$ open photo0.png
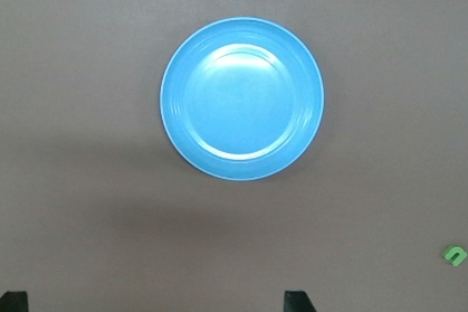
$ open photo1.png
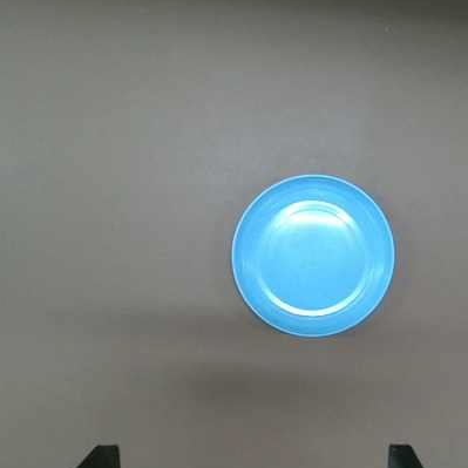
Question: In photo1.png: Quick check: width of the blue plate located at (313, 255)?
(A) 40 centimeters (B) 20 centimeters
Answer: (B)

